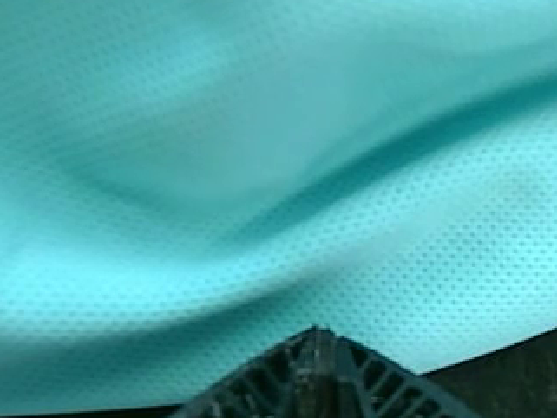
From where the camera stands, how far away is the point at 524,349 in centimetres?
13.1

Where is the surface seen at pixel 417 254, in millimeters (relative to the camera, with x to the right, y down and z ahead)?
(22, 7, 125)

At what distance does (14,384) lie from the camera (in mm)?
128

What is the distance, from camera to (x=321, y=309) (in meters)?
0.126

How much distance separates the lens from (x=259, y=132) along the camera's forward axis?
0.390 feet

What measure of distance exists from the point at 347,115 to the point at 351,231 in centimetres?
1.8

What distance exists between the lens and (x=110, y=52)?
11.3 centimetres

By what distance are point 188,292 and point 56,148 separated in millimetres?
28

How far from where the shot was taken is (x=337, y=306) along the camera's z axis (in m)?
0.126

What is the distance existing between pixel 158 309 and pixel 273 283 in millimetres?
17

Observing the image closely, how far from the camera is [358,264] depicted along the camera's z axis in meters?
0.125

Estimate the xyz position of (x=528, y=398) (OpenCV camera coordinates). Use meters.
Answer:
(0.043, 0.033, 0.129)

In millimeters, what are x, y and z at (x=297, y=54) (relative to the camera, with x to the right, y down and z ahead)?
(3, -21, 110)

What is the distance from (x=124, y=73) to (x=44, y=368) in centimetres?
4.7

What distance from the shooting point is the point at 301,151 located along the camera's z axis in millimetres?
122

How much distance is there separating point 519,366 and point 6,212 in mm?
85

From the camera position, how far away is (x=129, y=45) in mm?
113
